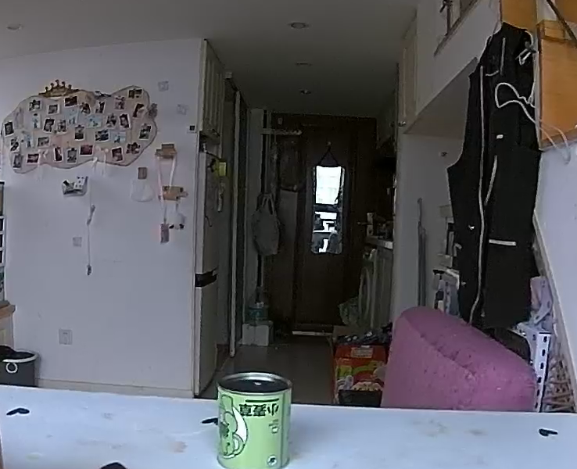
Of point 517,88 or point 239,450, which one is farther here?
point 517,88

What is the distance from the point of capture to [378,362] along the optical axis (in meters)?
2.980

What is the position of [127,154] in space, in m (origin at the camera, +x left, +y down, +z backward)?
(0.841, -0.450, -3.013)

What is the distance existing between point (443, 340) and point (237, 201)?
3.075 m

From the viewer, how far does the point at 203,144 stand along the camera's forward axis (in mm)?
3083

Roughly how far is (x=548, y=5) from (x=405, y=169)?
1896mm

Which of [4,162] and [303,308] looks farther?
[303,308]

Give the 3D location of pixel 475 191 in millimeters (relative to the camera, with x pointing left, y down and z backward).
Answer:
(-429, -111, -1304)

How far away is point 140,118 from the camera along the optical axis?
9.873ft

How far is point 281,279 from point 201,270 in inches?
67.54

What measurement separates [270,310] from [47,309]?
2099 mm

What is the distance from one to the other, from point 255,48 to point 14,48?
1316 mm

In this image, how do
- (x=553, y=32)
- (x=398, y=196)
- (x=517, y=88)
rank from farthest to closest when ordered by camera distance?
(x=398, y=196) > (x=517, y=88) > (x=553, y=32)

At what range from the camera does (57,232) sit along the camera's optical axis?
3030 millimetres

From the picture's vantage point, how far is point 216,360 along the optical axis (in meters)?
3.558

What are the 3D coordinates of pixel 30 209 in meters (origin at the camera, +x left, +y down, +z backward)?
(1.426, -0.191, -3.036)

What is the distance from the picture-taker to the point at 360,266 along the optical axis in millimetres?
4737

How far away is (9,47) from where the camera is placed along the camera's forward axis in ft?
9.250

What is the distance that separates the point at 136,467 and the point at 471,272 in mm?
979

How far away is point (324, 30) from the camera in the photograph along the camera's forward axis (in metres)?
2.782

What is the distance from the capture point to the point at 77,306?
3.027m

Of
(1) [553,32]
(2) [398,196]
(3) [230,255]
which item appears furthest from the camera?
(3) [230,255]
